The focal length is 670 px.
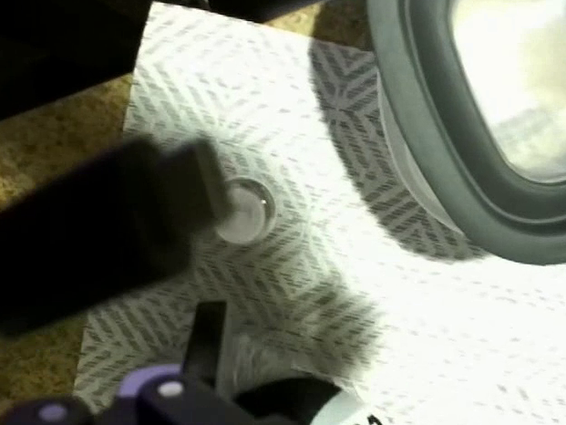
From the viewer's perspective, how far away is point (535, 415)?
402 mm

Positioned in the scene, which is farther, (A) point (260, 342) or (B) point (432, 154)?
(A) point (260, 342)

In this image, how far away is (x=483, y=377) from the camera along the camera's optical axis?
40.0 cm

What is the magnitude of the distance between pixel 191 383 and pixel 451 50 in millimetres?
225

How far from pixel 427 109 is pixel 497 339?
0.580ft

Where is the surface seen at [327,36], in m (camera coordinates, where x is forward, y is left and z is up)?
(0.385, -0.025, 0.099)

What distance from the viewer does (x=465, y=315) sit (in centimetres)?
39.7

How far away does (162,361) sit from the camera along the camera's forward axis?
0.40 meters

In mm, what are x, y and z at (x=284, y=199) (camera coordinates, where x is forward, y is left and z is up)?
(393, -1, 7)

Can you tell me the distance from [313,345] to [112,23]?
2.137 ft

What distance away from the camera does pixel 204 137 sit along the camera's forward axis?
0.39 m

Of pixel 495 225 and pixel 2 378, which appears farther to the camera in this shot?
pixel 2 378

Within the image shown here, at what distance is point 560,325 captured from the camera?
0.40 m

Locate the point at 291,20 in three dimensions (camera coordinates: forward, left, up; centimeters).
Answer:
(38.4, -0.5, 10.8)

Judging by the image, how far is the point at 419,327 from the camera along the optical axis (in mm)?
398

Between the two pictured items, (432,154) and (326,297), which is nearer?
(432,154)

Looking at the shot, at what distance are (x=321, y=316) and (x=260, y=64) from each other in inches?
5.97

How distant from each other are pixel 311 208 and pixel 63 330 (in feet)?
0.55

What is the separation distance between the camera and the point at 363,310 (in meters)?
0.40

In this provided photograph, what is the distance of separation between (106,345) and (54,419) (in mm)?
312

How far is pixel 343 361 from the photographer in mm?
401
